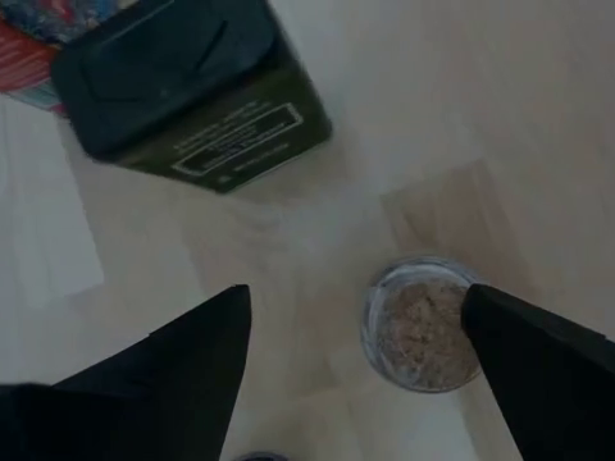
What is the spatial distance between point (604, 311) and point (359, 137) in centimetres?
11.1

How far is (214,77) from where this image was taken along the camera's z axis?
9.8 cm

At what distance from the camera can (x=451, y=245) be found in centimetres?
15.6

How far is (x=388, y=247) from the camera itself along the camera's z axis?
160mm

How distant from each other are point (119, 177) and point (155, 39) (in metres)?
0.10

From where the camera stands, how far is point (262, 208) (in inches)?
6.65

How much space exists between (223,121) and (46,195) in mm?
118

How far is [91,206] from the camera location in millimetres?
182

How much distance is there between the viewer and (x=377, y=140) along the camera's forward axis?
160 mm

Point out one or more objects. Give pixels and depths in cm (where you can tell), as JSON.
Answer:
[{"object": "dark green tin", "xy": [192, 94], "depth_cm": 9.9}, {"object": "small clear glass jar", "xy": [423, 319]}]

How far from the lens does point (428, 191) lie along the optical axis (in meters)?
0.16

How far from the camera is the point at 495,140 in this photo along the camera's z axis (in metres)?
0.15

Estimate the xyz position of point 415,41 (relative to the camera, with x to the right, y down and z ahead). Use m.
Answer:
(0.041, -0.072, 0.156)

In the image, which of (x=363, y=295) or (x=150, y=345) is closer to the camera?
(x=150, y=345)

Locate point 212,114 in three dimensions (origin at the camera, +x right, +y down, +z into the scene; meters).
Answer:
(-0.024, -0.029, 0.107)

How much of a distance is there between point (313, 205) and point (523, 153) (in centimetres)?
8.1

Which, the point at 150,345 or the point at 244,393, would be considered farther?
the point at 244,393

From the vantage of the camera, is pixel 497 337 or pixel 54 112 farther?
pixel 54 112
